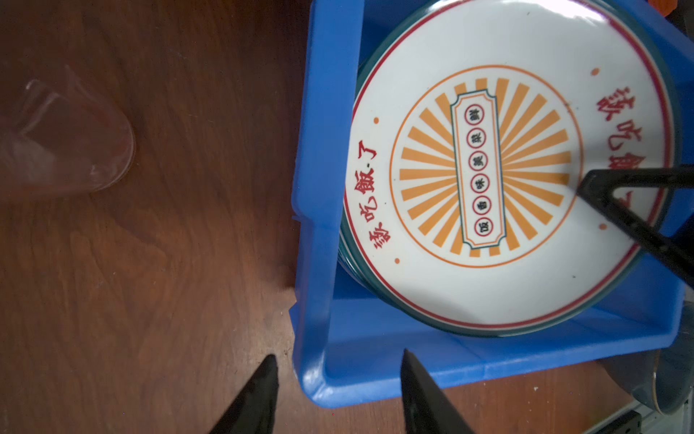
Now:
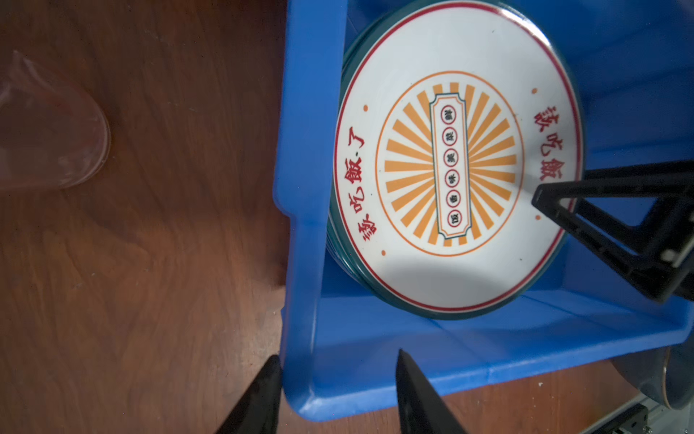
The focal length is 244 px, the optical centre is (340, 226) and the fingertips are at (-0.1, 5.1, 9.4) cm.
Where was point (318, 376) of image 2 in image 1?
[330, 367]
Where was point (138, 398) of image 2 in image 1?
[151, 392]
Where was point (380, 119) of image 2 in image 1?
[394, 129]
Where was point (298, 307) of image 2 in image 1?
[312, 305]
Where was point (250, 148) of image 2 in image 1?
[263, 158]
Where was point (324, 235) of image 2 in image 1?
[337, 239]
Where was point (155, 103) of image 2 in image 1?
[177, 115]
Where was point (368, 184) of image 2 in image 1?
[382, 193]
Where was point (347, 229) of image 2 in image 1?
[356, 238]
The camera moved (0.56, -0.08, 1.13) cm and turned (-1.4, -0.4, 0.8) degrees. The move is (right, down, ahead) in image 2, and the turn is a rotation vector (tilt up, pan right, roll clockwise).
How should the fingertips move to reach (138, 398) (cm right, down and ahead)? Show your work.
Same point in image 1: (151, 392)
Lens distortion: small
Corrected for the turn = (151, 392) rotated by (1.4, 0.4, -0.8) degrees = (159, 385)
Parallax in x = 159 - 138 = 21 px
Pixels from centre = 159 - 340 = -181 px
Depth = (focal length * move right - pixels from centre * move ahead) / parallax = (244 * 0.56 - (-181) * 1.13) / 21 = (136.64 - (-204.53)) / 21 = 341.17 / 21 = 16.2 cm
Right of the camera: about -13.5 cm
Down from the camera: about 10.7 cm
Offset = (right, down, depth) - fingertips = (-13.5, 10.7, 16.2) - (-0.1, 5.1, 9.4) = (-13.4, 5.6, 6.8) cm
Between the fingers? no
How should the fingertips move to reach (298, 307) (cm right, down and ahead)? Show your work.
Same point in image 1: (312, 305)
Lens distortion: small
Corrected for the turn = (312, 305) rotated by (1.4, 0.4, -0.8) degrees = (315, 299)
Parallax in x = 315 - 298 = 17 px
Pixels from centre = 315 - 340 = -25 px
Depth = (focal length * move right - pixels from centre * move ahead) / parallax = (244 * 0.56 - (-25) * 1.13) / 17 = (136.64 - (-28.25)) / 17 = 164.89 / 17 = 9.7 cm
Right of the camera: about -1.7 cm
Down from the camera: about 3.0 cm
Offset = (right, down, depth) - fingertips = (-1.7, 3.0, 9.7) - (-0.1, 5.1, 9.4) = (-1.6, -2.1, 0.3) cm
Between the fingers? maybe
